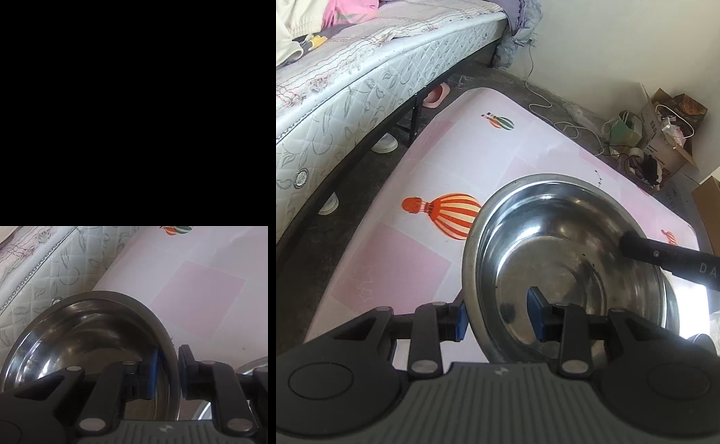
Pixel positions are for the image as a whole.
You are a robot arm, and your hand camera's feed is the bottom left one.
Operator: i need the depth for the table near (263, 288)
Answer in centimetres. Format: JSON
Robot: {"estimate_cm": 27.7}
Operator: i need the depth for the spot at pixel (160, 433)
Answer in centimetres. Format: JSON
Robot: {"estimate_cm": 5.9}
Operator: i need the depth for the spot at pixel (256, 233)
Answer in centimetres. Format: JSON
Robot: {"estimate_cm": 32.3}
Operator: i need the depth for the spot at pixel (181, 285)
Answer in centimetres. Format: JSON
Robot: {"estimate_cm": 33.0}
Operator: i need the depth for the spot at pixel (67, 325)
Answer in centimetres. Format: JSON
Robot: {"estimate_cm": 18.7}
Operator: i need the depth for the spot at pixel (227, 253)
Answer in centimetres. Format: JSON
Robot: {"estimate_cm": 32.6}
